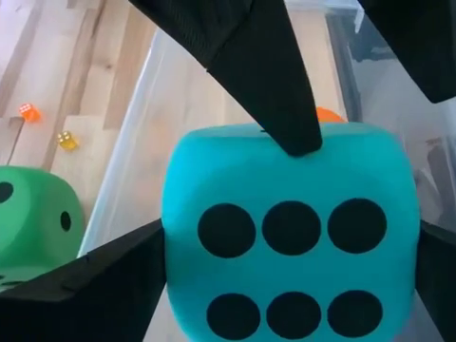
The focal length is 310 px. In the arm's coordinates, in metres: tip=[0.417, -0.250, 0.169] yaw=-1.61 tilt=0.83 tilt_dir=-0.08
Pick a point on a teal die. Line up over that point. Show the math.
Teal die: pixel (292, 237)
Where the gripper would land: (288, 227)
Offset right in the picture ≈ -0.002 m
Offset up in the picture ≈ -0.008 m
Picture right, in the arm's axes = (cos(yaw), sin(yaw)) = (cos(-1.61), sin(-1.61)) = (-0.039, -0.999)
Picture up, in the arm's axes = (-sin(yaw), cos(yaw)) = (0.999, -0.039)
Move = offset right × picture right + offset up × picture up = -0.002 × (-0.039, -0.999) + (-0.008) × (0.999, -0.039) = (-0.008, 0.002) m
Goal = tip + move = (0.417, -0.250) + (-0.008, 0.002) = (0.409, -0.248) m
Distance to move = √((-0.008)² + 0.002²) = 0.008 m
Already lined up (within 0.02 m)? 0.008 < 0.02, so yes
